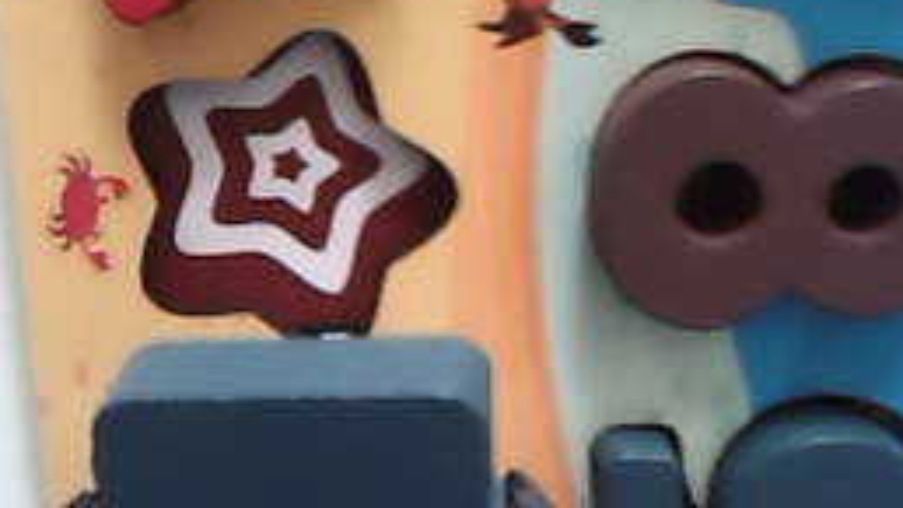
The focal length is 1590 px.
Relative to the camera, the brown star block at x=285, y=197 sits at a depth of 0.170 m.
